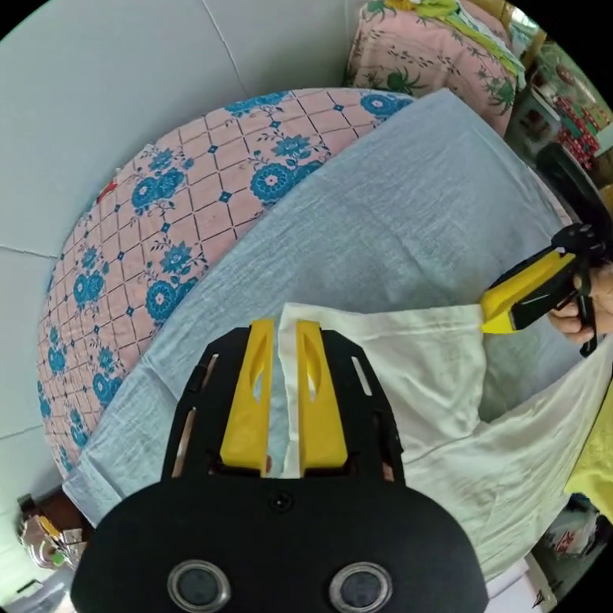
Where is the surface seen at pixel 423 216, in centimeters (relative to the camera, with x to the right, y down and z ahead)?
(14.1, -10.8, 24.2)

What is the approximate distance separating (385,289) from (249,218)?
18.1cm

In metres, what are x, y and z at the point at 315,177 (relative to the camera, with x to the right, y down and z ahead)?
(0.014, -0.158, 0.252)

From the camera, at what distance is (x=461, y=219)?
238 mm

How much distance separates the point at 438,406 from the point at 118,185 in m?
0.59

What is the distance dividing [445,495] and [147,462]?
1.547ft

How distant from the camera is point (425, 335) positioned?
220mm

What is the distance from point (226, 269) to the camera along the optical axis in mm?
253

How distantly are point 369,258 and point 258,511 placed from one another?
0.24m

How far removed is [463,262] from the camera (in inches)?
9.32

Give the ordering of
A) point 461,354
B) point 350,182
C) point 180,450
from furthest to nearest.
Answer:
point 350,182, point 461,354, point 180,450

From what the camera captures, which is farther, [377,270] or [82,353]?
[82,353]

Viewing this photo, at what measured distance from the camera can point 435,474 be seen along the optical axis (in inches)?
8.36

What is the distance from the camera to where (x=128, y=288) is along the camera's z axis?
0.885 feet

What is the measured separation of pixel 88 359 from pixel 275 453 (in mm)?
372

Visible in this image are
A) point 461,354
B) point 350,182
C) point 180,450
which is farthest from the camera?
point 350,182

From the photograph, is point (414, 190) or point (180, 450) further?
point (414, 190)

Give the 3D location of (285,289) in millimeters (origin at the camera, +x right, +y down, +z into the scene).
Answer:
(-23, -19, 248)

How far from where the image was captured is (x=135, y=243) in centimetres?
27.2

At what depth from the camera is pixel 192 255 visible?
0.865ft

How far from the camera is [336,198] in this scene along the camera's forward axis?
0.25 meters

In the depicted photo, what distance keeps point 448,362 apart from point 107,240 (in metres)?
0.53
